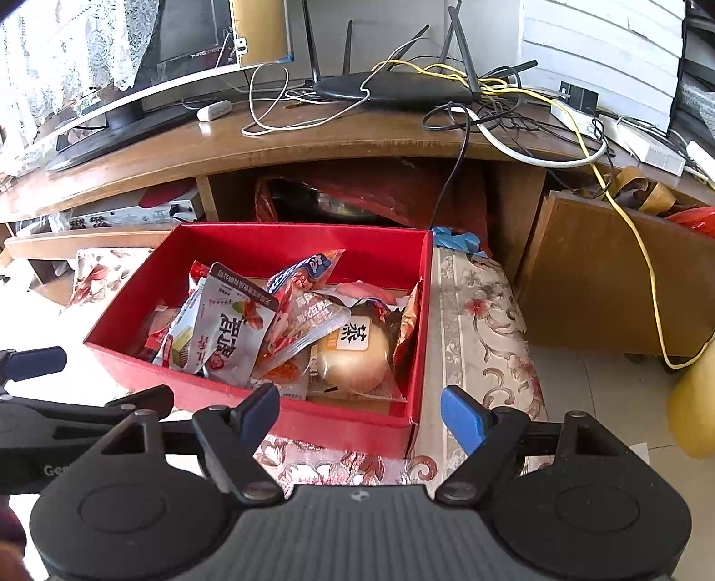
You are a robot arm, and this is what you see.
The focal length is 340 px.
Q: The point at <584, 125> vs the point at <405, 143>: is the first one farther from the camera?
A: Yep
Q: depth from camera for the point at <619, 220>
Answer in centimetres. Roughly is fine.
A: That's 28 cm.
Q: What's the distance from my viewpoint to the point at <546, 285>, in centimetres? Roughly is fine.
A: The camera is 37 cm from the point at <546, 285>.
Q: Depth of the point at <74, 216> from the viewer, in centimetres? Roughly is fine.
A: 44 cm or so.
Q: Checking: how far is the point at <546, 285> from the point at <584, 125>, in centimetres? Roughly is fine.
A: It comes to 27 cm.
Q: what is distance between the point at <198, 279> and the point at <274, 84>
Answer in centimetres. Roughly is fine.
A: Straight line: 57 cm.
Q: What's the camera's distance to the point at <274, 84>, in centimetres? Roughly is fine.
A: It's roughly 63 cm from the lens.
